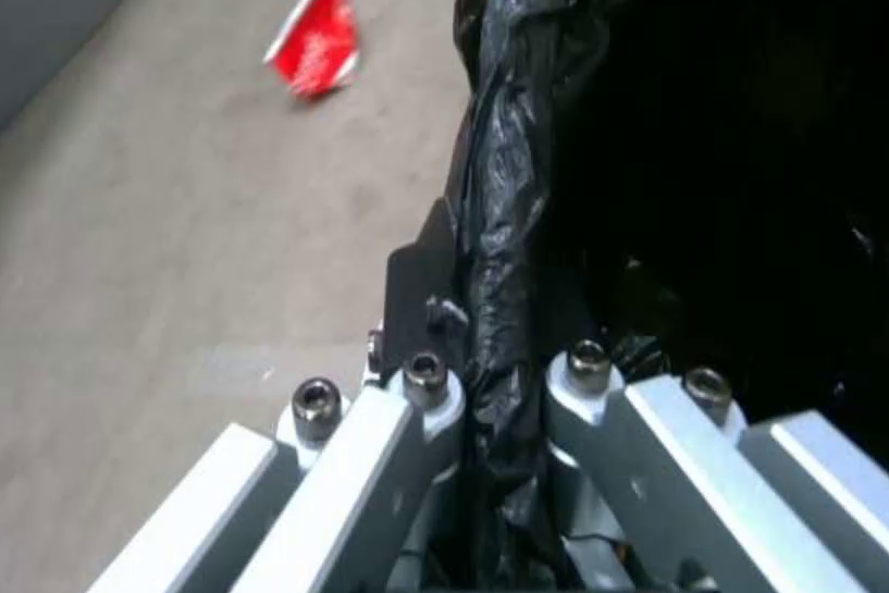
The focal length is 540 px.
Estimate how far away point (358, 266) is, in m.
0.55
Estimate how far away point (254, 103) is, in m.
0.72
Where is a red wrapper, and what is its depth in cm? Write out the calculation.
Position in the image: (311, 51)
Opposite edges: (291, 88), (349, 4)
Size in pixels = sqrt((349 - 291)^2 + (88 - 4)^2) = 102 px
True size: about 13.8 cm
Distance = focal length * true size / size in pixels = 540 * 13.8 / 102 = 73.1 cm
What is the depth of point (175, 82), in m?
0.78
